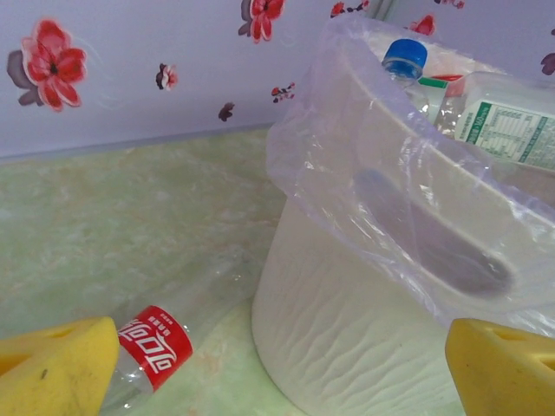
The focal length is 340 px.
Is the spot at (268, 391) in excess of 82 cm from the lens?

no

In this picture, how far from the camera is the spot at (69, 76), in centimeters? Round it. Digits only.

45

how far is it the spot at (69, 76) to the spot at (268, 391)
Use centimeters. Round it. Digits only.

47

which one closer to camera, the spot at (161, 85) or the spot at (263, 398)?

spot at (263, 398)

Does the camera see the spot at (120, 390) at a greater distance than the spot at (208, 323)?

no

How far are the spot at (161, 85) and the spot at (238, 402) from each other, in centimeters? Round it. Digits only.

47

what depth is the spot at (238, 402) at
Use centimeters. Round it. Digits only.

33

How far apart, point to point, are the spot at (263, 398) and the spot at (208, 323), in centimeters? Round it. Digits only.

9

